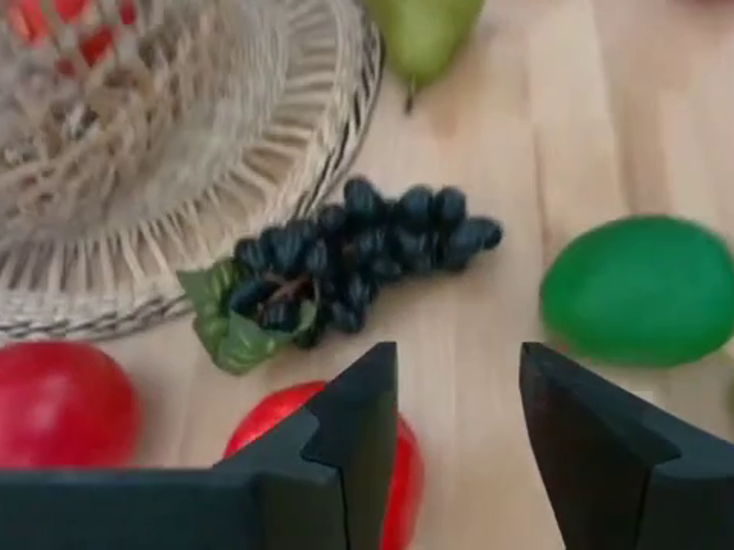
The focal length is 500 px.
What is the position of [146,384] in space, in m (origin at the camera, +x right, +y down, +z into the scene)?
(-0.118, 0.059, 0.275)

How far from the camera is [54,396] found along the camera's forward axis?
0.696 ft

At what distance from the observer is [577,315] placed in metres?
0.199

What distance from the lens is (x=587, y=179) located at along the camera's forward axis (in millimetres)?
271

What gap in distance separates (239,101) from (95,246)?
0.424 feet

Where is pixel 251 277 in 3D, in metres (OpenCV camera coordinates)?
(-0.055, 0.001, 0.245)

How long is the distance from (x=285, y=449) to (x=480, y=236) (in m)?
0.189

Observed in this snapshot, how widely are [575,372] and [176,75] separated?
25.0 centimetres

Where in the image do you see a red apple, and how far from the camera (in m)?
(404, 486), 0.175 m

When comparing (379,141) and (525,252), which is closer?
(525,252)

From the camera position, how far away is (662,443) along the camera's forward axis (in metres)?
0.058

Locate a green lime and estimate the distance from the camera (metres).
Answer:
[646,291], 0.181 metres

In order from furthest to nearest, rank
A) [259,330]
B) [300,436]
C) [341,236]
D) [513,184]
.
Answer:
[513,184]
[341,236]
[259,330]
[300,436]

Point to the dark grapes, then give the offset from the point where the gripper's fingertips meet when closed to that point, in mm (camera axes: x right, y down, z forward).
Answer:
(355, 262), offset (-25, -26, 136)

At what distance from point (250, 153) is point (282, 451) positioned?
11.22 inches

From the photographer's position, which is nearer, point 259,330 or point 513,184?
point 259,330

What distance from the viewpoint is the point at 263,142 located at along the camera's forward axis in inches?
12.68

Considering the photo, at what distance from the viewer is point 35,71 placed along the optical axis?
20.5 cm

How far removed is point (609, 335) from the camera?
0.192m

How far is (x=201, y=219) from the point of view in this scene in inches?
12.14
